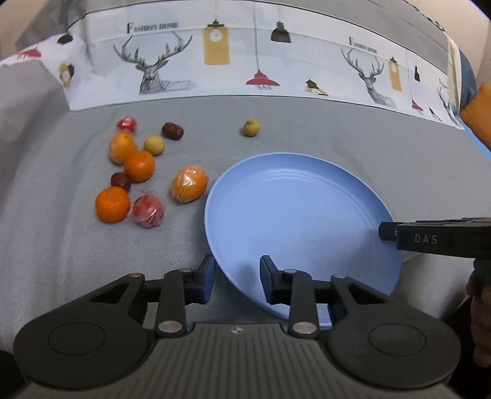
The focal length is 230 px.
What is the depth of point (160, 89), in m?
0.412
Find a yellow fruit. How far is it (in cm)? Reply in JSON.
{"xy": [154, 144], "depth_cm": 27.1}
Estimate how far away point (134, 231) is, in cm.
20.2
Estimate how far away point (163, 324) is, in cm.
6.1
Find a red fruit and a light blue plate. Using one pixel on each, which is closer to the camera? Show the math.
Red fruit: pixel (147, 211), depth ≈ 19.6 cm
Light blue plate: pixel (297, 209), depth ≈ 23.6 cm
Compare the depths: 19.6 < 23.6
Closer: red fruit
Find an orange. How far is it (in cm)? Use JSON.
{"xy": [113, 204], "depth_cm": 19.3}
